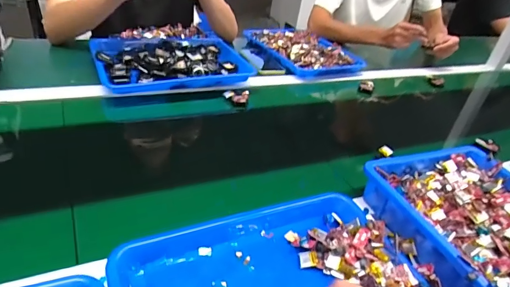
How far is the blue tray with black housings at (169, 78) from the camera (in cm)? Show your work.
Edges: (95, 68), (253, 67)
True span ≈ 36.3 cm
Span in the image = √((253 − 95)² + (68 − 67)²) = 158 px
Focal length ≈ 360 px
Distance from the camera = focal length × true span ÷ span in the image = 360 × 36.3 ÷ 158 = 82.7 cm
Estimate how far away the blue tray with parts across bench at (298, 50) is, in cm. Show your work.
Edges: (247, 30), (350, 73)
True span ≈ 31.6 cm
Span in the image = √((350 − 247)² + (73 − 30)²) = 112 px
Distance from the camera = focal length × true span ÷ span in the image = 360 × 31.6 ÷ 112 = 101.6 cm
